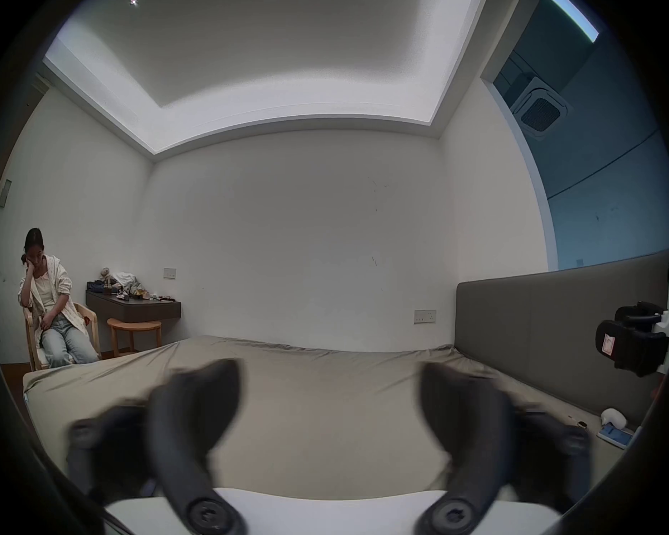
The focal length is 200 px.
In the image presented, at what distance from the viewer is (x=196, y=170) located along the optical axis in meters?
1.617

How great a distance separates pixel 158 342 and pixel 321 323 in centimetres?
123.1

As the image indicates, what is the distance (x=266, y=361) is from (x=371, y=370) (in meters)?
0.600

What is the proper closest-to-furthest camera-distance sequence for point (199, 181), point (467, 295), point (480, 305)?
point (480, 305) → point (467, 295) → point (199, 181)

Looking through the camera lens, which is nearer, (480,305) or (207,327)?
(480,305)

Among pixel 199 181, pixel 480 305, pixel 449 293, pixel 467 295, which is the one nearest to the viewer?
pixel 480 305

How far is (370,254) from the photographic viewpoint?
4.790 feet

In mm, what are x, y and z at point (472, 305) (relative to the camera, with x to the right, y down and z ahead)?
(899, 244, 1118)

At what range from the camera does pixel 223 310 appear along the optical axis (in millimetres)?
1446

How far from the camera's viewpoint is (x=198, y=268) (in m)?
1.493

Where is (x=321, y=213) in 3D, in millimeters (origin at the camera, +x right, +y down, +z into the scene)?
(-100, -409, 1508)

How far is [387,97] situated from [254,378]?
2218 mm

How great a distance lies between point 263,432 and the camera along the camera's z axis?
44.8 centimetres

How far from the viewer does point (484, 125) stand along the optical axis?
883mm

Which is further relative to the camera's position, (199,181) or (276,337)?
(199,181)

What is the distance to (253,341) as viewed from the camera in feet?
4.531

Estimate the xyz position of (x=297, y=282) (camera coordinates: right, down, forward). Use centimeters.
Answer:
(-26.6, 10.7, 145.2)

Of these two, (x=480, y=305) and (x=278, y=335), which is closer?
(x=480, y=305)

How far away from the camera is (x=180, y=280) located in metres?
1.488

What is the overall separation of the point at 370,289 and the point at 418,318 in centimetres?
42.6

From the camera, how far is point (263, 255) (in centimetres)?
148.3

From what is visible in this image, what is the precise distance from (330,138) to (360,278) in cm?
127.0

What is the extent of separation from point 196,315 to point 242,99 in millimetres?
2035
